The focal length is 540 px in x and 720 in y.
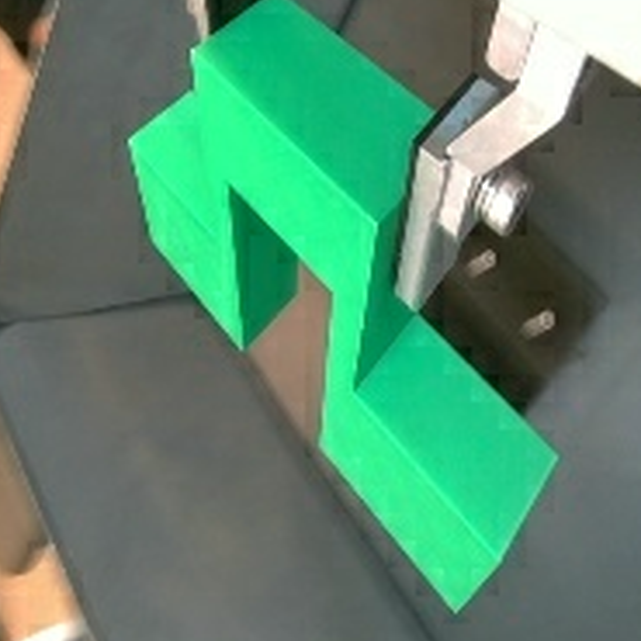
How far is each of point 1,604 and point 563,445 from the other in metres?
2.428

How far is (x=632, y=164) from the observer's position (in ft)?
1.158

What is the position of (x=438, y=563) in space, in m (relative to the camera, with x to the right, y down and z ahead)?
(0.035, 0.054, 0.164)

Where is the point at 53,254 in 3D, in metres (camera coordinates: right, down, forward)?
(-0.252, -0.046, 0.495)

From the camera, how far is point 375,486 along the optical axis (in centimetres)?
17.2

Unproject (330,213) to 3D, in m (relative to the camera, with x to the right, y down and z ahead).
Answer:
(0.002, -0.019, 0.124)

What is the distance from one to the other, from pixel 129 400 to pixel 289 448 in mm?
154

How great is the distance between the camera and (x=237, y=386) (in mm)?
514

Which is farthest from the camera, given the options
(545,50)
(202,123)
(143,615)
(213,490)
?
(213,490)

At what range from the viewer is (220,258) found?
0.184 meters

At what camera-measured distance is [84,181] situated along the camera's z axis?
1.543 ft

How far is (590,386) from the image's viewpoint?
372 millimetres

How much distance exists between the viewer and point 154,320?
0.538 meters

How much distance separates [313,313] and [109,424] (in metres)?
0.204

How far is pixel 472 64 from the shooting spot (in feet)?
1.320

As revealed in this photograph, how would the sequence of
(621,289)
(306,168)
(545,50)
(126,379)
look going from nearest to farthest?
(545,50)
(306,168)
(621,289)
(126,379)

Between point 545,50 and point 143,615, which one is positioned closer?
point 545,50

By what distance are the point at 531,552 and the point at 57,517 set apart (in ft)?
1.257

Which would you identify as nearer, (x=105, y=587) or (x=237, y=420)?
(x=105, y=587)

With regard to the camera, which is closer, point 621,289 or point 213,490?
point 621,289

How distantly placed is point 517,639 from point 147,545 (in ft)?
0.968

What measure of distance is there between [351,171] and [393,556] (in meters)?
0.378

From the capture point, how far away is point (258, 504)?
471mm
